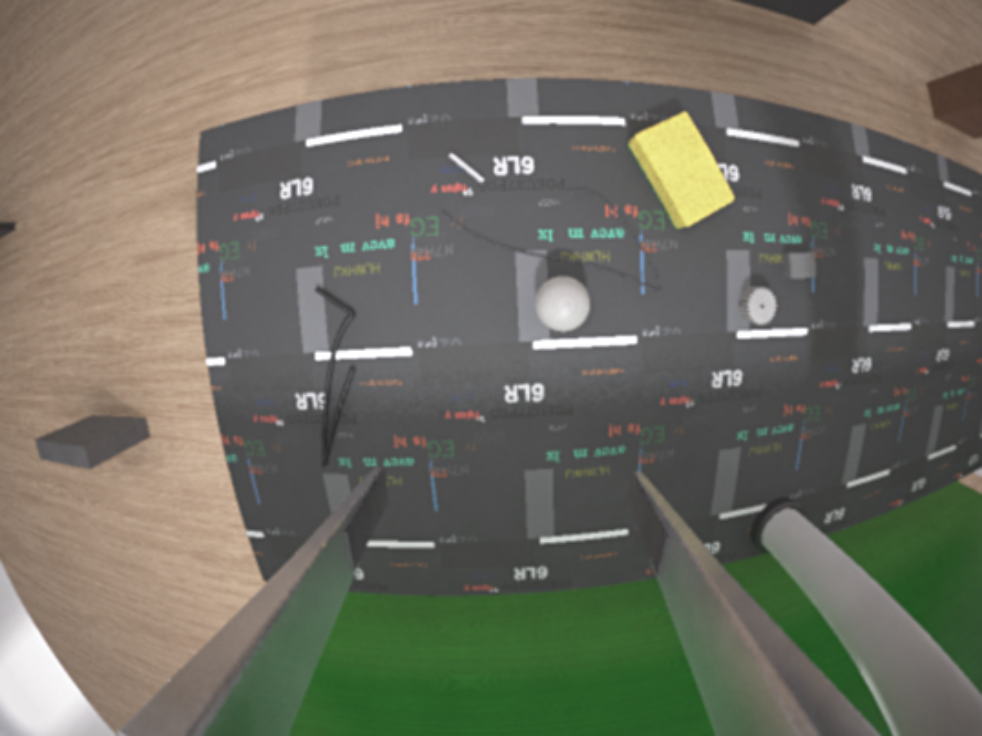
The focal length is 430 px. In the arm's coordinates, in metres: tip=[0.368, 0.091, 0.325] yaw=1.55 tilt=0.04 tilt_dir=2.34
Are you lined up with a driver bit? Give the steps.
Driver bit: pixel (468, 168)
Going straight down, the gripper lands at: (500, 338)
Error right in the picture ≈ -0.038 m
Error up in the picture ≈ 0.187 m
Picture right, in the arm's axes = (cos(yaw), sin(yaw)) = (cos(1.55), sin(1.55)) = (0.021, 1.000)
Picture up, in the arm's axes = (-sin(yaw), cos(yaw)) = (-1.000, 0.021)
Move = error right · picture right + error up · picture up = -0.038 · (0.021, 1.000) + 0.187 · (-1.000, 0.021) = (-0.188, -0.034) m
Goal = tip + move = (0.368, 0.091) + (-0.188, -0.034) = (0.180, 0.057) m
Length of the move = √((-0.188)² + (-0.034)²) = 0.191 m
Lined up (within 0.02 m)? 0.191 ≥ 0.02, so no
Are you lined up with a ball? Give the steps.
Ball: pixel (563, 304)
Going straight down, the gripper lands at: (500, 338)
Error right in the picture ≈ 0.060 m
Error up in the picture ≈ 0.043 m
Picture right, in the arm's axes = (cos(yaw), sin(yaw)) = (cos(1.55), sin(1.55)) = (0.021, 1.000)
Picture up, in the arm's axes = (-sin(yaw), cos(yaw)) = (-1.000, 0.021)
Move = error right · picture right + error up · picture up = 0.060 · (0.021, 1.000) + 0.043 · (-1.000, 0.021) = (-0.042, 0.061) m
Goal = tip + move = (0.368, 0.091) + (-0.042, 0.061) = (0.326, 0.152) m
Length of the move = √((-0.042)² + 0.061²) = 0.074 m
Lined up (within 0.02 m)? 0.074 ≥ 0.02, so no
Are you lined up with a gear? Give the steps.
Gear: pixel (756, 305)
Going straight down, the gripper lands at: (500, 338)
Error right in the picture ≈ 0.303 m
Error up in the picture ≈ 0.048 m
Picture right, in the arm's axes = (cos(yaw), sin(yaw)) = (cos(1.55), sin(1.55)) = (0.021, 1.000)
Picture up, in the arm's axes = (-sin(yaw), cos(yaw)) = (-1.000, 0.021)
Move = error right · picture right + error up · picture up = 0.303 · (0.021, 1.000) + 0.048 · (-1.000, 0.021) = (-0.042, 0.304) m
Goal = tip + move = (0.368, 0.091) + (-0.042, 0.304) = (0.326, 0.395) m
Length of the move = √((-0.042)² + 0.304²) = 0.307 m
Lined up (within 0.02 m)? 0.307 ≥ 0.02, so no
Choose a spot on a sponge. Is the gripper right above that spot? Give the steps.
Sponge: pixel (679, 170)
Going straight down, the gripper lands at: (500, 338)
Error right in the picture ≈ 0.190 m
Error up in the picture ≈ 0.192 m
Picture right, in the arm's axes = (cos(yaw), sin(yaw)) = (cos(1.55), sin(1.55)) = (0.021, 1.000)
Picture up, in the arm's axes = (-sin(yaw), cos(yaw)) = (-1.000, 0.021)
Move = error right · picture right + error up · picture up = 0.190 · (0.021, 1.000) + 0.192 · (-1.000, 0.021) = (-0.188, 0.194) m
Goal = tip + move = (0.368, 0.091) + (-0.188, 0.194) = (0.180, 0.285) m
Length of the move = √((-0.188)² + 0.194²) = 0.270 m
Lined up (within 0.02 m)? 0.270 ≥ 0.02, so no
